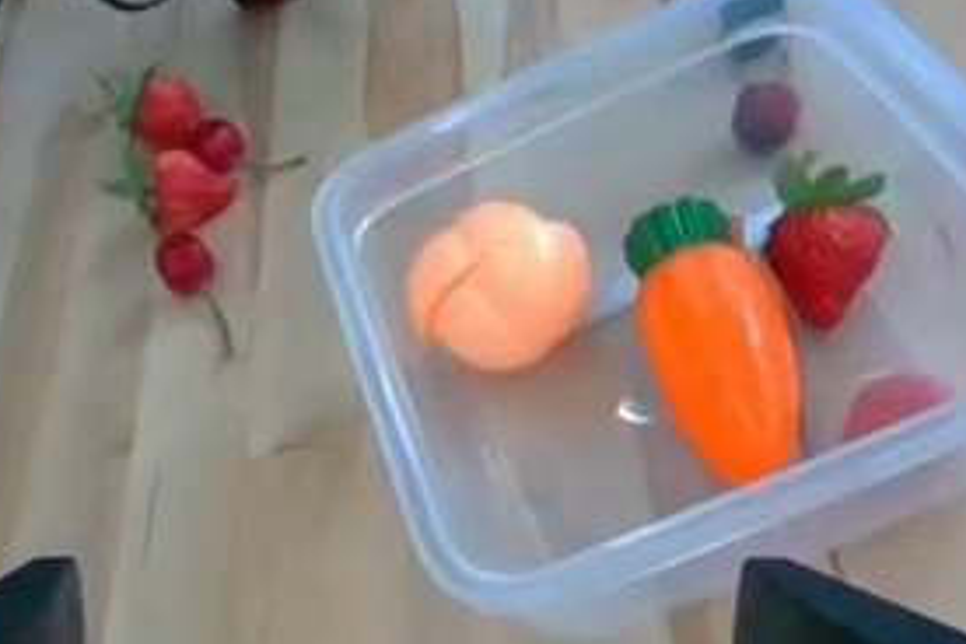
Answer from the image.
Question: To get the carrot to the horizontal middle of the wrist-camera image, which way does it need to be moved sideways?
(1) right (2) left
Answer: 2

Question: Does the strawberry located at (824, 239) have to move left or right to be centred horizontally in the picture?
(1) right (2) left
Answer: 2

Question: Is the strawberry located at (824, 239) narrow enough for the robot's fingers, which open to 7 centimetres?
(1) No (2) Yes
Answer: 2

